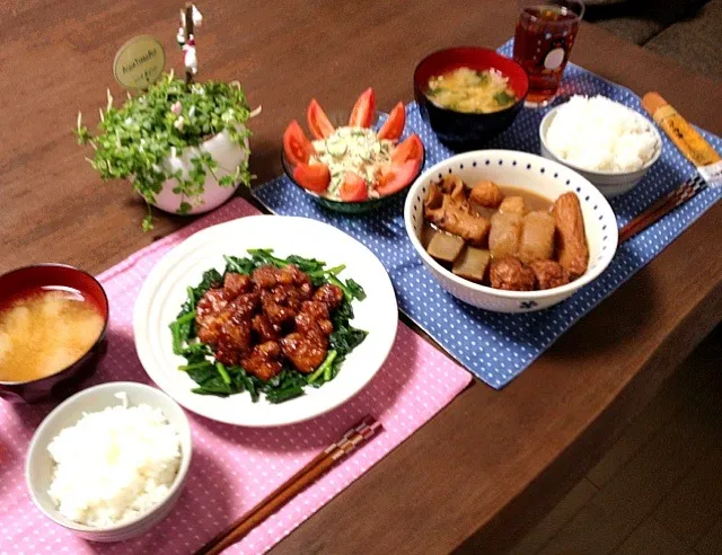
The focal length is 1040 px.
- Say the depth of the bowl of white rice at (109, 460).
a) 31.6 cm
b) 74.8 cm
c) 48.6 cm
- b)
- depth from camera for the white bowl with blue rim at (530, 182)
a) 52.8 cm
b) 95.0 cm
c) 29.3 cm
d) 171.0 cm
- b)
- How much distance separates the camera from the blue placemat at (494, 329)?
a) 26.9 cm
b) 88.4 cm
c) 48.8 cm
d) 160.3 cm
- b)
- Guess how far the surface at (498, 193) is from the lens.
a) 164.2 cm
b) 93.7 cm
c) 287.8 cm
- b)
